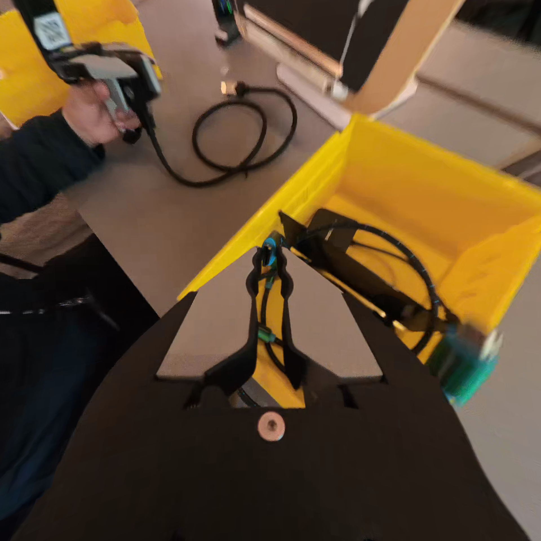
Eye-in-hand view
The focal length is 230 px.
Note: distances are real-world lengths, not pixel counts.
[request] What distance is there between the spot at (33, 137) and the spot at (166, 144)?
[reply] 19.4 cm
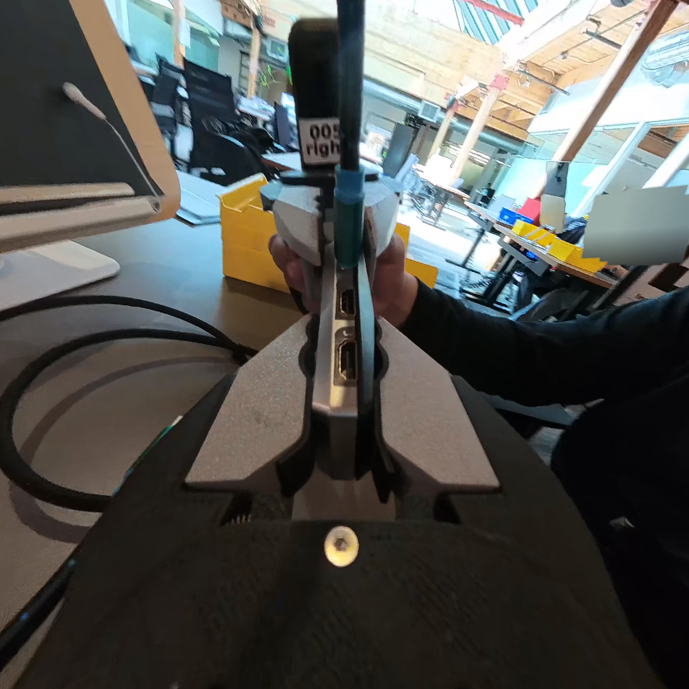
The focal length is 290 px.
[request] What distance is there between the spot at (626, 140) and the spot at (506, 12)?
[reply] 272.6 cm
